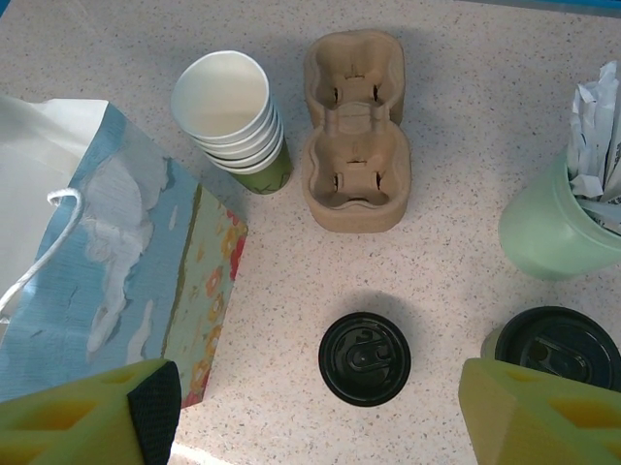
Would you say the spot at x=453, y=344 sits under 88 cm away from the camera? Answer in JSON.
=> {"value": true}
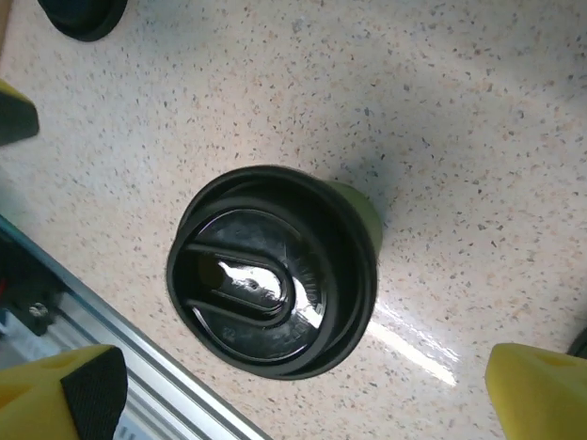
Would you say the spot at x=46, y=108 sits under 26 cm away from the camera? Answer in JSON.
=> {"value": false}
